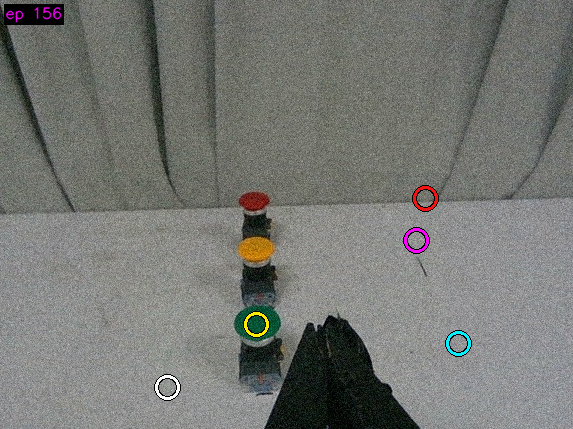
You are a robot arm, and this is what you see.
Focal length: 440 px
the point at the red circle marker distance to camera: 26.5 inches.
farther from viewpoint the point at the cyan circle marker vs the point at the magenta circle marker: The point at the magenta circle marker.
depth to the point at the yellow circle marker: 13.5 inches.
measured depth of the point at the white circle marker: 15.1 inches.
